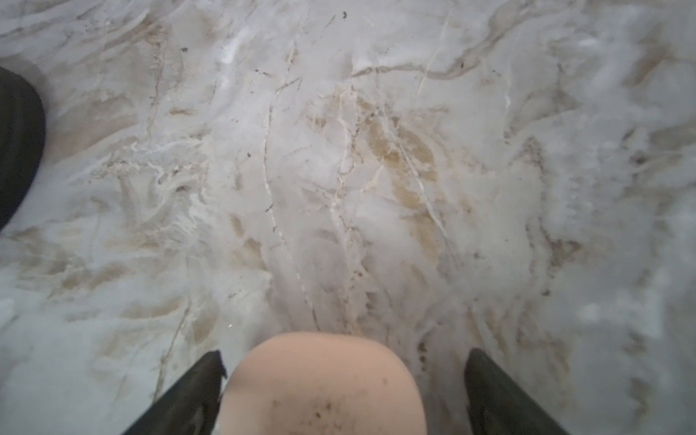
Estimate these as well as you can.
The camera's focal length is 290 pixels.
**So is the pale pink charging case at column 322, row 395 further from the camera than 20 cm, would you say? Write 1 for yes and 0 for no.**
0

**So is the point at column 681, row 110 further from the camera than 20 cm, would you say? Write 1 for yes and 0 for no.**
0

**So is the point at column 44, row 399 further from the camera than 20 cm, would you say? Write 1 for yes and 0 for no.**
0

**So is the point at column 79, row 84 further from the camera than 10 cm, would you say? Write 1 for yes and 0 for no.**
1

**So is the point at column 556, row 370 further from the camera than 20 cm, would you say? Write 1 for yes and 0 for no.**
0

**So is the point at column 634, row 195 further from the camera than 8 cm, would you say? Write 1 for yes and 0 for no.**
1

